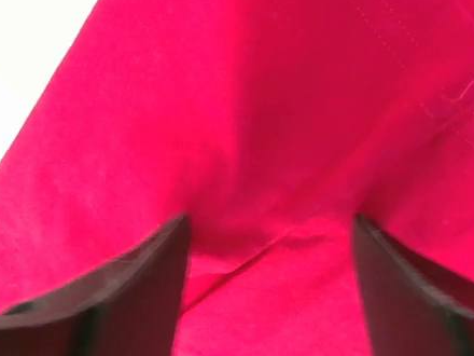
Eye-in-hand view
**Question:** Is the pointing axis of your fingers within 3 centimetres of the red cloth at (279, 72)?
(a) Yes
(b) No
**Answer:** b

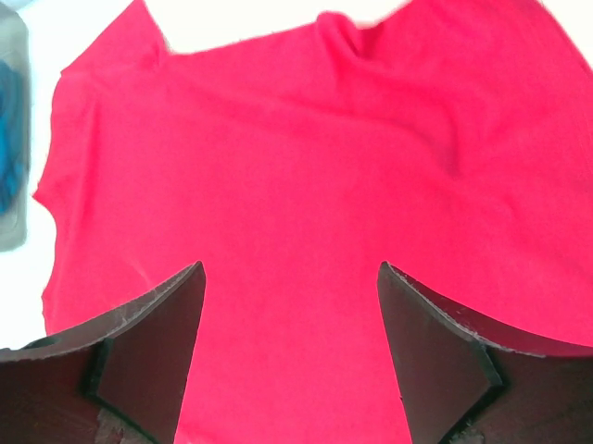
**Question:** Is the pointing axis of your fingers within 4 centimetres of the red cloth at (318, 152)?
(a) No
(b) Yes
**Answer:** a

